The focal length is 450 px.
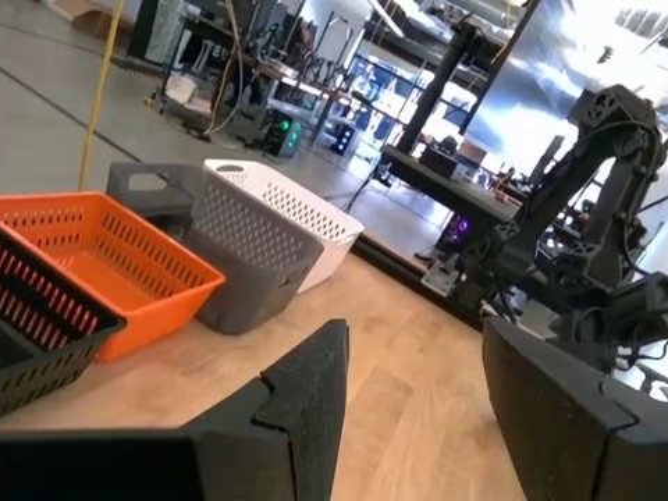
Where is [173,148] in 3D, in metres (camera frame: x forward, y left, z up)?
(3.779, 1.296, 0.830)

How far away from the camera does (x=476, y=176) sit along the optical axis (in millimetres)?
1331

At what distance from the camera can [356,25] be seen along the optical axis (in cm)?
478.9

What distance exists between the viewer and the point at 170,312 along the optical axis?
34.9cm

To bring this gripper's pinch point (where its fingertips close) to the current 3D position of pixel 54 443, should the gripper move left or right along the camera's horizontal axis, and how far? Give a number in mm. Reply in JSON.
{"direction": "left", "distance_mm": 42}

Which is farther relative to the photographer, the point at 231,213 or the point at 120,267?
the point at 231,213

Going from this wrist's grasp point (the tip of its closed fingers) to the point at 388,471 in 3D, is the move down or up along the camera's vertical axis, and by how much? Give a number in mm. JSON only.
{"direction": "down", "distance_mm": 157}

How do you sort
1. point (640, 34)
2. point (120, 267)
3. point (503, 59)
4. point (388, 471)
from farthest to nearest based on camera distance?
point (640, 34) > point (503, 59) > point (120, 267) > point (388, 471)

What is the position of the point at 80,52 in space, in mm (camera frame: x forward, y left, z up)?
(5176, 2776, 2178)

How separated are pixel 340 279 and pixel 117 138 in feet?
10.631

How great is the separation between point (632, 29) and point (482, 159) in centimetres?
350.9

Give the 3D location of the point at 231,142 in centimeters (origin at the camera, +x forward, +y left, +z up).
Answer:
(479.0, 105.0, 111.8)

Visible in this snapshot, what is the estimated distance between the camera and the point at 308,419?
0.068 m

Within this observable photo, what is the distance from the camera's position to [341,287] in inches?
25.14

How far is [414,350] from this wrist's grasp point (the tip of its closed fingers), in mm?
476

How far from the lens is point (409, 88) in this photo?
15.505 ft

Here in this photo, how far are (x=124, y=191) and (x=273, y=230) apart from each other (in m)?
0.157

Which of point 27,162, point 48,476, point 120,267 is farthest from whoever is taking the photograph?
point 27,162

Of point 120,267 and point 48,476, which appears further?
point 120,267

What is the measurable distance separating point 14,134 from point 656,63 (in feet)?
16.288

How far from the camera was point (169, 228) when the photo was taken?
549mm

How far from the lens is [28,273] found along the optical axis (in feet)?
1.031

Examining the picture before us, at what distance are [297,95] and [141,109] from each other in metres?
1.627

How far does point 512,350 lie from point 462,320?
2.231ft

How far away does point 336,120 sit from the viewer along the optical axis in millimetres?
5119

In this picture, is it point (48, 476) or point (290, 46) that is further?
point (290, 46)

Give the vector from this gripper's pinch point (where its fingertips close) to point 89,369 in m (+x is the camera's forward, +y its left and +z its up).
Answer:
(0.212, 0.186, -0.061)
